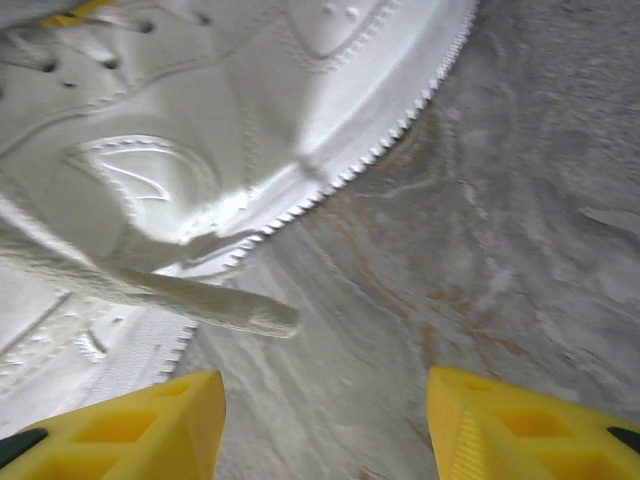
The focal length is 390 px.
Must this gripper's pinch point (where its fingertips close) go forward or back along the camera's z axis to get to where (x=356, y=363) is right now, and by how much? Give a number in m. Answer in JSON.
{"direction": "forward", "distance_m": 0.038}

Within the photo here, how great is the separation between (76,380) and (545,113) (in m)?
0.17

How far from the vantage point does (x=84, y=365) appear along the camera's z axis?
115 mm

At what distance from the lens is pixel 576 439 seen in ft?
0.20

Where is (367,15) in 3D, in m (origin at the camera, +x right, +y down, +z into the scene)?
(0.013, -0.064, 0.111)

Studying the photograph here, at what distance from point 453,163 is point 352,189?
38 millimetres

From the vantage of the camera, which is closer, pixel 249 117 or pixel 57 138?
pixel 57 138

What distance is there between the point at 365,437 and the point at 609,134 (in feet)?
0.41

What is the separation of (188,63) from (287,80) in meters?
0.03

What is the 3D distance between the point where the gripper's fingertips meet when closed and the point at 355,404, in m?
0.04

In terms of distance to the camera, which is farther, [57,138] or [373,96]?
[373,96]

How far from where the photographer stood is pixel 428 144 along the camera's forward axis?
0.15 meters

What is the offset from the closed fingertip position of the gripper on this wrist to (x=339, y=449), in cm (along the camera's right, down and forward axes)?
(0.5, 3.2, 3.1)

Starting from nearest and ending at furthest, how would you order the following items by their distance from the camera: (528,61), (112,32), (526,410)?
(526,410)
(112,32)
(528,61)

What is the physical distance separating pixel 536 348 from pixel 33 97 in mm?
144

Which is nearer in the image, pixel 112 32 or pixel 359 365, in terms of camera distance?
pixel 112 32

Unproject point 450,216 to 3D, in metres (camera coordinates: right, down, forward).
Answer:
(0.045, -0.008, 0.135)

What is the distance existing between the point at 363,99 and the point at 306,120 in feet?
0.07

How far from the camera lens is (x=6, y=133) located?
0.267ft

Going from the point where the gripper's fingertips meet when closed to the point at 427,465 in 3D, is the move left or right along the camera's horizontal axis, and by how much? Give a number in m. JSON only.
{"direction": "right", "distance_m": 0.030}

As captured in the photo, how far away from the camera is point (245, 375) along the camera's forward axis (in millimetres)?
144

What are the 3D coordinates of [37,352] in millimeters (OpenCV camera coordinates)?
(-73, 29, 99)

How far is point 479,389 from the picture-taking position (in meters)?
0.08

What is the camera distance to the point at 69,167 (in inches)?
3.51

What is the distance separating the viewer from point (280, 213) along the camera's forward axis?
0.479 ft

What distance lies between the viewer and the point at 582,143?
0.13m

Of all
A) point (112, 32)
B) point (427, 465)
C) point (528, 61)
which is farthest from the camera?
point (528, 61)
